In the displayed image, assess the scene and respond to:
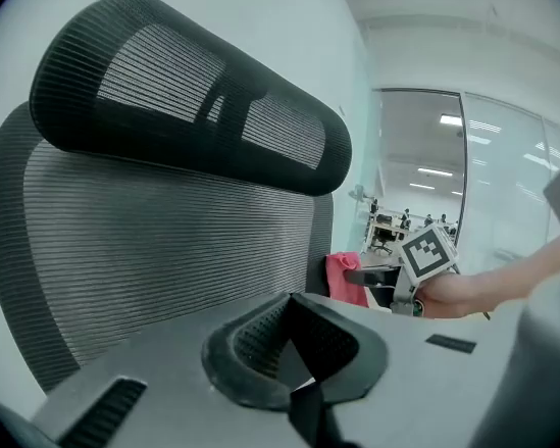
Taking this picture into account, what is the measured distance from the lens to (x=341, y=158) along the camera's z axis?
216 millimetres

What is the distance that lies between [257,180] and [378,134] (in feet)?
5.501

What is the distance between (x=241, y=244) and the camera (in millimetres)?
192

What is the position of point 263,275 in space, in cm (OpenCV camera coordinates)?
(-2.3, 7.2, 21.2)

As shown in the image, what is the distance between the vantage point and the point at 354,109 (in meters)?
0.741

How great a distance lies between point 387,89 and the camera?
114.2 centimetres

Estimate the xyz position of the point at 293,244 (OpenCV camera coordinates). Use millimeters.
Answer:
(22, 35, 258)

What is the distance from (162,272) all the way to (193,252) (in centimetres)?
3.7

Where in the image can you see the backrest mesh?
(145,254)

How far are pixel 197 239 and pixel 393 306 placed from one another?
0.284 metres

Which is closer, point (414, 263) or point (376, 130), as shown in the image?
point (414, 263)

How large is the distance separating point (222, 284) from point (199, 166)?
0.135 meters

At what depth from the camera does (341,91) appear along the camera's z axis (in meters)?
0.583

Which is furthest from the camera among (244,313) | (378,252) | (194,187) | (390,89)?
(378,252)

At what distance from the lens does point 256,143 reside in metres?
0.169

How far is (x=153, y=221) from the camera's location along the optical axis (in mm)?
127

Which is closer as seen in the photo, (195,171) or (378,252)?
(195,171)

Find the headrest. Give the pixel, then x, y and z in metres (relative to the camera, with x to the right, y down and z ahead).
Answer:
(186, 99), at (-0.087, -0.112, 0.105)

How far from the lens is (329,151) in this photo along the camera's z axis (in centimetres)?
21.4
